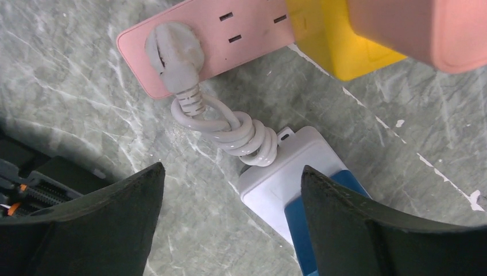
Sideways bump of the yellow adapter @ (333, 52) with the gripper: trailing edge is right or left, camera view?
Answer:
Left
To spot the yellow adapter @ (333, 52) near the beginning of an edge-to-edge sweep of the photo, should the sweep begin at the right or left edge?
Answer:
Right
In a nearest-first ordering of the yellow adapter @ (333, 52) and the white-and-blue block @ (287, 184) by distance from the camera, would placing the white-and-blue block @ (287, 184) first be wrong or correct?
Answer:
Wrong
If I nudge the white-and-blue block @ (287, 184) away from the plug @ (172, 57), which way does it travel in the photo, right or left?
Answer:
Right
Suppose the plug @ (172, 57) slid a tiny bit right within the picture. Would its on-screen distance from the pink strip @ (247, 29) grow?
Answer:
No
With one ping from a sonar on the camera, would it pick up the echo off the white-and-blue block @ (287, 184) before the one off the plug @ (172, 57)?
Answer:
No
